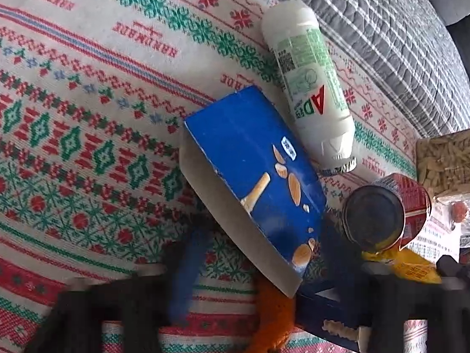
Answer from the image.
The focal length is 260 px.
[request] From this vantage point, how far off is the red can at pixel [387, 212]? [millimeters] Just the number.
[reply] 172
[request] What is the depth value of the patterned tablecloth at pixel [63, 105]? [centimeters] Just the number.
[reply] 9.4
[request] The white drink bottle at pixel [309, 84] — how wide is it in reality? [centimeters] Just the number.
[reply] 3.5
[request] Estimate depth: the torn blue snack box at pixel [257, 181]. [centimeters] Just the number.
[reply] 12.1
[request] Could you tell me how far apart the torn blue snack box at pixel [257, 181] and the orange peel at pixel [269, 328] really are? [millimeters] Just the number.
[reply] 86
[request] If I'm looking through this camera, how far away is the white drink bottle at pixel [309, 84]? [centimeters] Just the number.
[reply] 15.3
